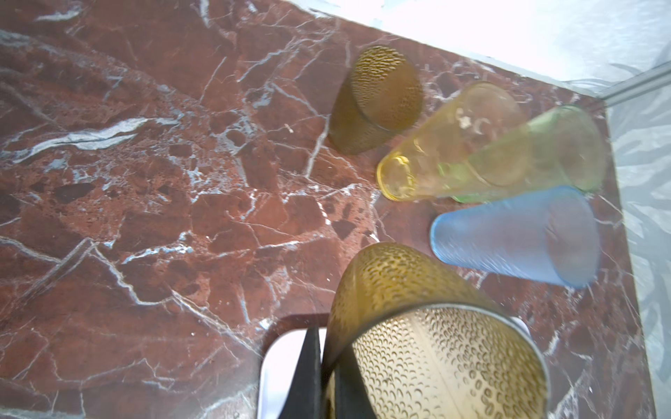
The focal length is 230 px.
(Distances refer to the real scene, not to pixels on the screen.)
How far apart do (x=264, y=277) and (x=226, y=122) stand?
16.0 cm

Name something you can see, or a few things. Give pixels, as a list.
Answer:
- short olive-brown dimpled glass (418, 326)

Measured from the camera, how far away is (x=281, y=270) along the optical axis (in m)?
0.255

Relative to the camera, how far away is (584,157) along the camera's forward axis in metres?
0.242

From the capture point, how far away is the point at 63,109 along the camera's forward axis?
0.689 ft

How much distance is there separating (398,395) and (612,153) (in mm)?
747

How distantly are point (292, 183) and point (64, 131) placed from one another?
0.670ft

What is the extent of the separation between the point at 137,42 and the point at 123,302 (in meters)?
0.235

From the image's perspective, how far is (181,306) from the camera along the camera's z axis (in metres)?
0.221

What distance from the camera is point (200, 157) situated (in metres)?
0.242

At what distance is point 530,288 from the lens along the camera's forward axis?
0.381 metres

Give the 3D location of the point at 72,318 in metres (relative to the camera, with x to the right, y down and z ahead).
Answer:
(-0.218, 0.085, 0.195)

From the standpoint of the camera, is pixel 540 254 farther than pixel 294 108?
No

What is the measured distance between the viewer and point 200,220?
23.5 cm

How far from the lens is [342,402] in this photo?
0.198ft

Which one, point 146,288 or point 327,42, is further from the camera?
point 327,42

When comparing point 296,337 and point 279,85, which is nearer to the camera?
point 296,337

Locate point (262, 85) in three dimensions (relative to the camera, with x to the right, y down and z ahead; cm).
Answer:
(-8.3, -13.3, 27.3)
